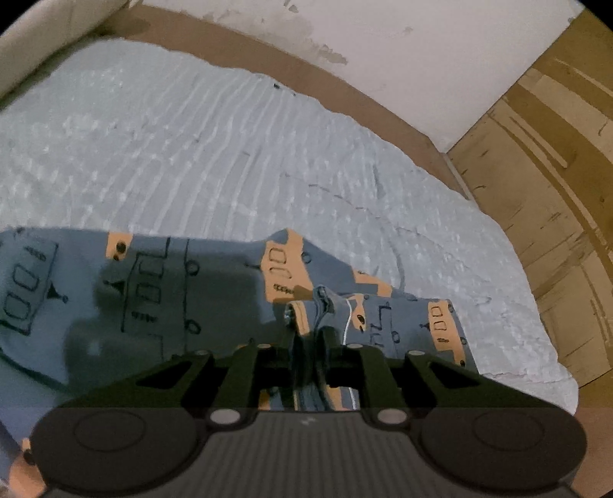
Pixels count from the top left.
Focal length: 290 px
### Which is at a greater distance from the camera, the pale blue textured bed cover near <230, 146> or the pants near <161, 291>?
The pale blue textured bed cover

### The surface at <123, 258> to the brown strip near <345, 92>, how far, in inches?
Around 43 inches

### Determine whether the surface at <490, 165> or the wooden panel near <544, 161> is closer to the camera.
The wooden panel near <544, 161>

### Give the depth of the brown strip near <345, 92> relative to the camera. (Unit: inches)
Around 38 inches

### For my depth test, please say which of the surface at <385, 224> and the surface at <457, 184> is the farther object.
The surface at <457, 184>

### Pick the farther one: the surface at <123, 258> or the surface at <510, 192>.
The surface at <510, 192>

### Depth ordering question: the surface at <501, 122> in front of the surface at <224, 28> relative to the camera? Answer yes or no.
No

